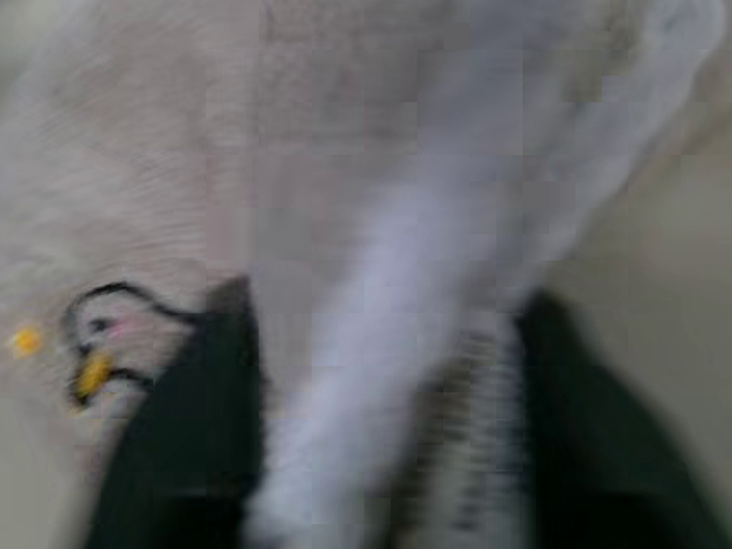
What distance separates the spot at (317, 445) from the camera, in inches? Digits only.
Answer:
2.6
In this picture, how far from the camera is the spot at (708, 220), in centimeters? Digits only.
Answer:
9.0
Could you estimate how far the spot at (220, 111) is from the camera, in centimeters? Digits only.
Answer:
10.0
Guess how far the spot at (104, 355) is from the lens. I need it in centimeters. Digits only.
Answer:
10.8
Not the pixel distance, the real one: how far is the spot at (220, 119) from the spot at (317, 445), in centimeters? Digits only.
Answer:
5.7
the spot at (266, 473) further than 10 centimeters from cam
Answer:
no
